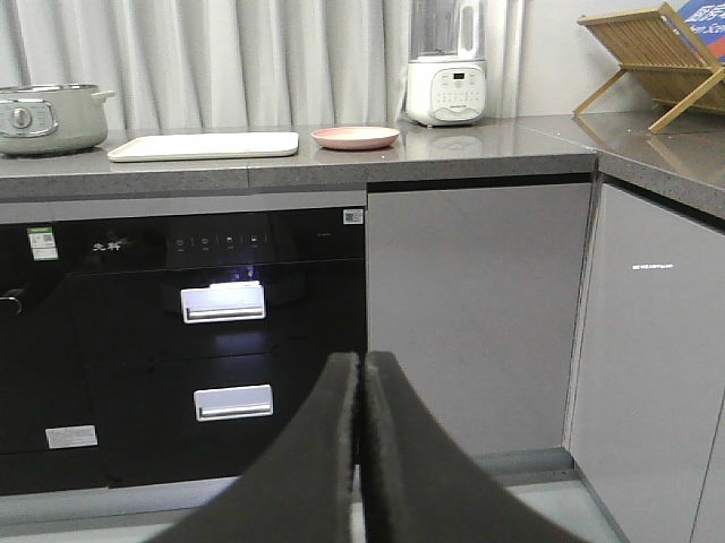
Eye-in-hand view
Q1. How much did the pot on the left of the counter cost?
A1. The photo doesn't show what the pot cost, so I can't tell.

Q2. Distance of the drawers near [228, 352] relative to the spot at pixel [340, 448]? No need to be exact.
A2. around 1156 millimeters

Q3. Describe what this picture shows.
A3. A kitchen-like counter holds a pot, a white board or tray, a pink dish, a white blender and a slatted wooden rack, above grey cabinets and a black panel with handles, with a dark gripper in the foreground.

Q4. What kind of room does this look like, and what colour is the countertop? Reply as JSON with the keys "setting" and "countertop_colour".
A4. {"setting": "kitchen", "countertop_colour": "grey"}

Q5. Is the drawers near [228, 352] less than 2000 millimeters from the camera? (Y/N)
A5. Y

Q6. quick q: the spot at pixel [400, 268] farther from cam than the spot at pixel [340, 448]? (Y/N)
A6. Y

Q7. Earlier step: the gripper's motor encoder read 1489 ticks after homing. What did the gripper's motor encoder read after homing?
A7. 1489 ticks

